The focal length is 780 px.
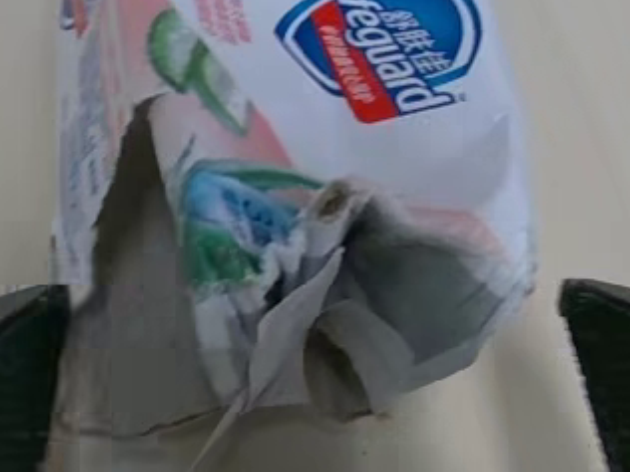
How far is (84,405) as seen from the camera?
90 millimetres

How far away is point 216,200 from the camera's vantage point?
8.4 cm

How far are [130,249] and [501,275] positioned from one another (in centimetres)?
4.5

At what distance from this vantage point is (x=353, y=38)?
4.19 inches

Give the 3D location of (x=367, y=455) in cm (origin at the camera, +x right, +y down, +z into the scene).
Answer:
(0.7, 3.0, 10.8)

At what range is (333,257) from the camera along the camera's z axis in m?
0.085

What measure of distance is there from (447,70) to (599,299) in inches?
1.40

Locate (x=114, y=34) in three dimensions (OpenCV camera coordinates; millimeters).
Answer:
(-26, -26, 99)

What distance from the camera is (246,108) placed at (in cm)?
9.5

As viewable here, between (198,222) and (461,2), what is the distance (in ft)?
0.174

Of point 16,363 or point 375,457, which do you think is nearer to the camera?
point 16,363

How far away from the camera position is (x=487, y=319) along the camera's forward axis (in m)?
0.094

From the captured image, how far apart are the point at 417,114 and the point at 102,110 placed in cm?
4.0

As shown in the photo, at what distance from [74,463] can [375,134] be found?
0.057 meters

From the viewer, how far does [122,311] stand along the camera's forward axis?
0.094 meters

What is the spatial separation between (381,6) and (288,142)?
0.028 meters

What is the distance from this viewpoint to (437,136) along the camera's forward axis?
0.101 meters

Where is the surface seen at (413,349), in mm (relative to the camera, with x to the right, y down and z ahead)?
(12, 14, 95)

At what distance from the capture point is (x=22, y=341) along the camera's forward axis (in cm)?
7.7
